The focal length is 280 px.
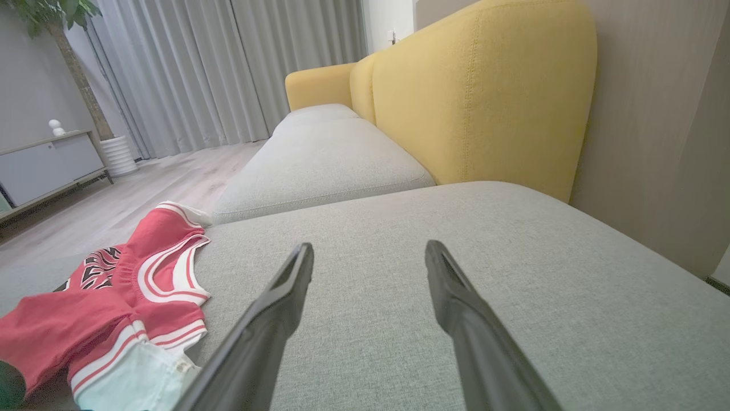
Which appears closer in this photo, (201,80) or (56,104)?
(56,104)

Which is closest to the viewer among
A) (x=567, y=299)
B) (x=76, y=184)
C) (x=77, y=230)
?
(x=567, y=299)

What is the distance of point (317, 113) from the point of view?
2025mm

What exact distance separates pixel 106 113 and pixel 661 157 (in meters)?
4.373

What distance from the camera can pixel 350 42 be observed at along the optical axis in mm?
3260

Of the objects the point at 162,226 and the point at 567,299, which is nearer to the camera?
the point at 567,299

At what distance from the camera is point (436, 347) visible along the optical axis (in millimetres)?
213

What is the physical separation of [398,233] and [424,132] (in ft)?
1.684

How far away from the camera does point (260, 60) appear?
320.3 cm

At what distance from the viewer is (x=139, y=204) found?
1.885 meters

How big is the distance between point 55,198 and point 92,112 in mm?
905

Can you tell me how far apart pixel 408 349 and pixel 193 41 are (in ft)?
13.296

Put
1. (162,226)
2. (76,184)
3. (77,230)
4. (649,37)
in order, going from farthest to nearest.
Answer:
(76,184)
(77,230)
(649,37)
(162,226)

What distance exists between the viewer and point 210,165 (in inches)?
103.38

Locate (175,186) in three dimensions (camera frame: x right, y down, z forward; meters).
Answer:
(-1.453, -0.316, 2.127)

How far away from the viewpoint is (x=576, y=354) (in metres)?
0.197

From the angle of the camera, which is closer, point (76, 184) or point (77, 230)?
point (77, 230)

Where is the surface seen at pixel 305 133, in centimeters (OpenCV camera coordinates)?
(-25.8, -41.1, 121.3)

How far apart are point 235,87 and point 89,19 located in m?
1.530

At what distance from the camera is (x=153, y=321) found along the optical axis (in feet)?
0.776

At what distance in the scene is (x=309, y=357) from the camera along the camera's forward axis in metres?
0.215

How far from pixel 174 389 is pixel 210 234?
287 millimetres

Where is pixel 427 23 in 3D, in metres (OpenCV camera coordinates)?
(0.326, -1.082, 1.459)
